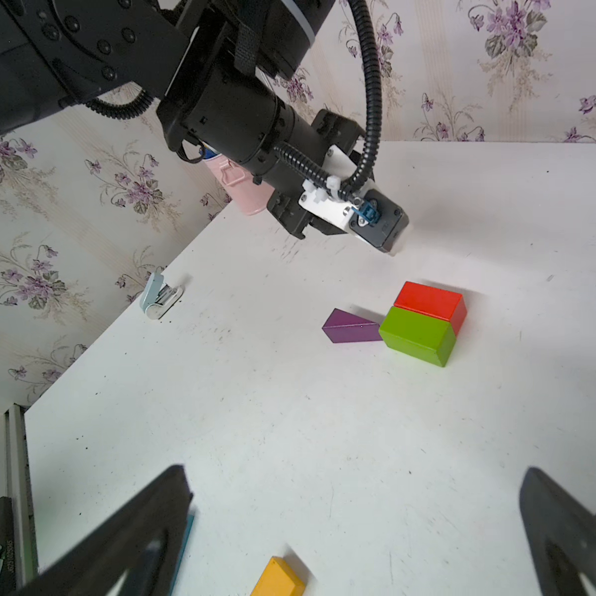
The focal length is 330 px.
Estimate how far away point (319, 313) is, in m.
0.406
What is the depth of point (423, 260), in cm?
38.5
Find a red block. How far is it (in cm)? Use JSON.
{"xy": [436, 303], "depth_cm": 30.7}
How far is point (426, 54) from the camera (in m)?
0.476
